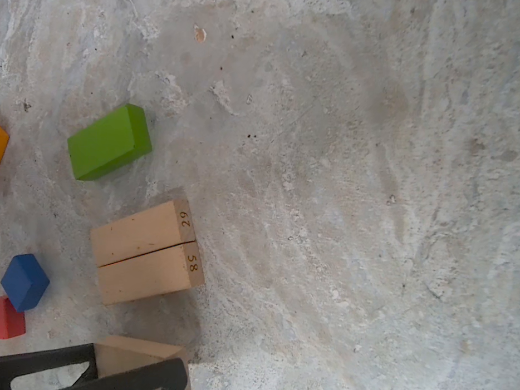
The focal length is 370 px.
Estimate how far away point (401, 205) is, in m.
0.180
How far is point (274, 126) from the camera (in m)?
0.210
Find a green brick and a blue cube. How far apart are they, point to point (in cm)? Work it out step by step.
Green brick: pixel (107, 142), depth ≈ 24.7 cm
Blue cube: pixel (25, 281), depth ≈ 28.8 cm
Offset across the image ≈ 12.2 cm
Depth offset = 28.8 - 24.7 = 4.1 cm
Straight-line distance = √(offset across the image² + depth offset²) = √(12.2² + 4.1²) = 12.9 cm
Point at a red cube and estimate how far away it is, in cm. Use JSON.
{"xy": [4, 317], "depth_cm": 29.9}
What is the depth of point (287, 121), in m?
0.207
